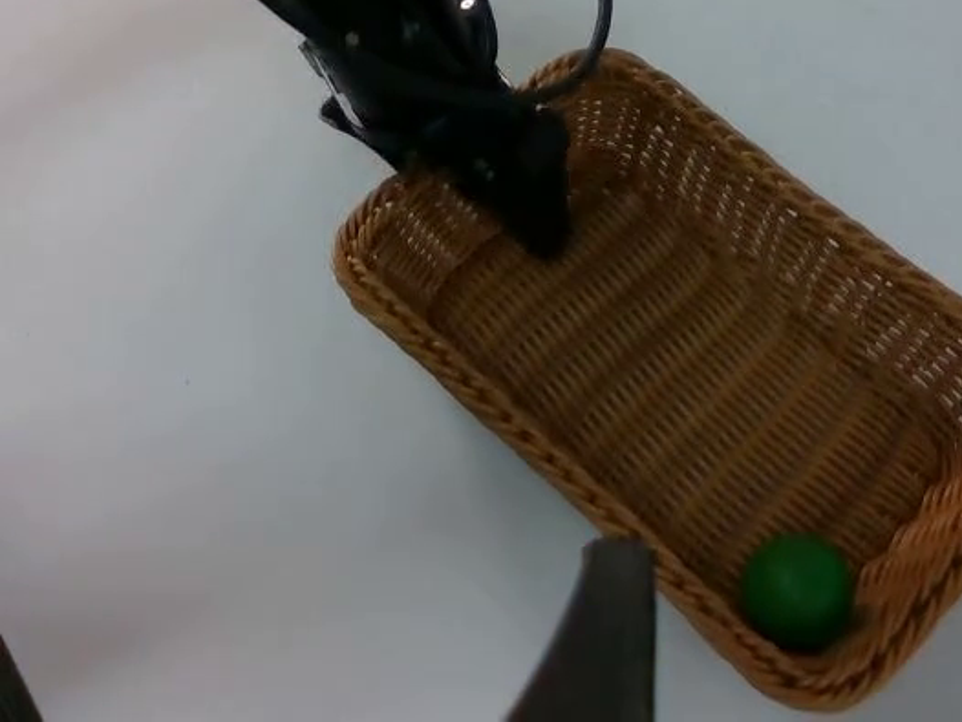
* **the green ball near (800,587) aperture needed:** 4cm.
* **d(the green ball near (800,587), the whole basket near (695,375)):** 13cm.
